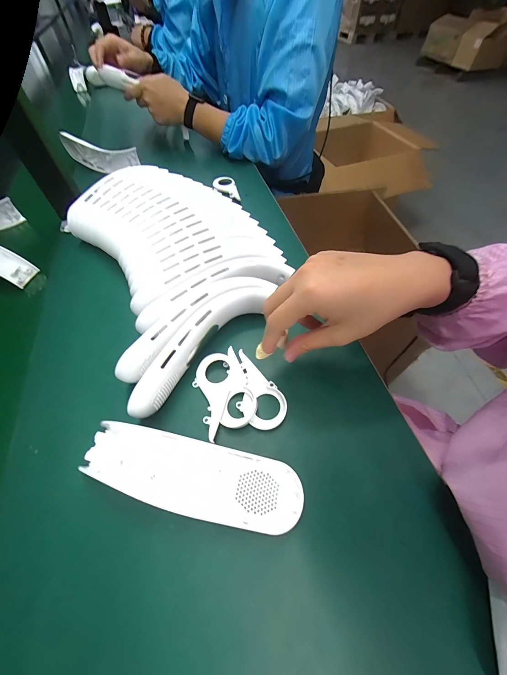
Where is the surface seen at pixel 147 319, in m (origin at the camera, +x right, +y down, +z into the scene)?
(-0.117, -0.020, 0.291)

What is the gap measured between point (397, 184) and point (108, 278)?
144.3 cm

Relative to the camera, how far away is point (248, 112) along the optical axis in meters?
0.54

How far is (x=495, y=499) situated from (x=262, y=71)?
2.430 feet

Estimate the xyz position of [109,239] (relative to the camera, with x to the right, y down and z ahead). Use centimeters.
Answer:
(-20.4, -13.9, 37.4)

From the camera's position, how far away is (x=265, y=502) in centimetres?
22.9

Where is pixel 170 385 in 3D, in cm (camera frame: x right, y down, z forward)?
(-8.3, 4.8, 26.4)

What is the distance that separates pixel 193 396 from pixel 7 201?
52.1 centimetres

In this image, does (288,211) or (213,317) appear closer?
(213,317)

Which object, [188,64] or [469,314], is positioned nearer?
[469,314]

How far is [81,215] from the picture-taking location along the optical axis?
401mm

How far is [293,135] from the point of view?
578 mm

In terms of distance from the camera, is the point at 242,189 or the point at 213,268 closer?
the point at 213,268

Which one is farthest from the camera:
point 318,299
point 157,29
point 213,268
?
point 157,29

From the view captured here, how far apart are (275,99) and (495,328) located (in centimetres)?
57.9

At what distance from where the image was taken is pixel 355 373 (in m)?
0.30

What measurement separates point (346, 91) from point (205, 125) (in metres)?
1.85

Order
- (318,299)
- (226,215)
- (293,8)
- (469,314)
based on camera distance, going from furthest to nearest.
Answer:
(293,8) > (226,215) > (469,314) > (318,299)

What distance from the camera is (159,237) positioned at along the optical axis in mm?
366

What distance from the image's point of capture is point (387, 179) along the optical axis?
126.3cm

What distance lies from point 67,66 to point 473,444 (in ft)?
5.30

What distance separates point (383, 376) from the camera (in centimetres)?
54.0

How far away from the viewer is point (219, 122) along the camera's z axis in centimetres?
57.9
